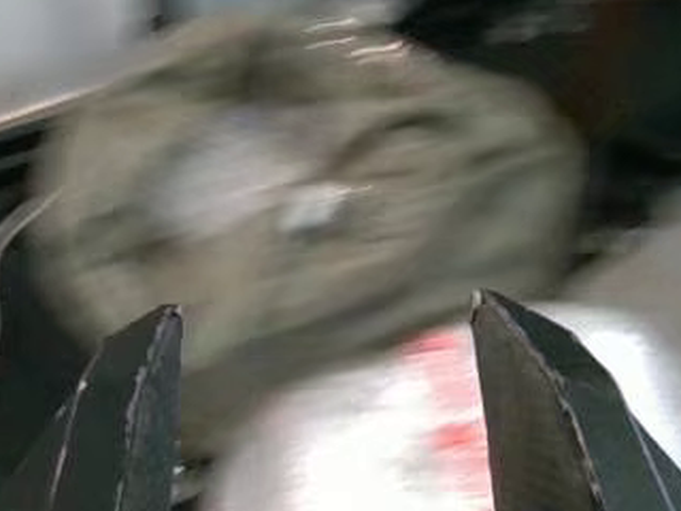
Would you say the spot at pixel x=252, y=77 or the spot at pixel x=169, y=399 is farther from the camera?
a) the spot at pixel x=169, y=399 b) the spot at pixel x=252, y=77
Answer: b
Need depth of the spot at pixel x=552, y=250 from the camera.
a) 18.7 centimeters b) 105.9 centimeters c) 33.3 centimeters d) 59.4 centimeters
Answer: b
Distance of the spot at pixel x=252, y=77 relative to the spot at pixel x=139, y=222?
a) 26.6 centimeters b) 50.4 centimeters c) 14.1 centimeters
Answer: a
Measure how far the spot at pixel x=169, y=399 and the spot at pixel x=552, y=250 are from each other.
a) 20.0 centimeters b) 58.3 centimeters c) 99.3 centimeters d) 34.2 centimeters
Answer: c
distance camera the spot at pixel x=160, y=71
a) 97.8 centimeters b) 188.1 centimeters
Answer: a
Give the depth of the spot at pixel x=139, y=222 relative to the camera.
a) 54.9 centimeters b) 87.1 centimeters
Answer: b
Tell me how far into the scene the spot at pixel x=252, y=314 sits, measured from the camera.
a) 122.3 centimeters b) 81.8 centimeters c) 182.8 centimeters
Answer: b
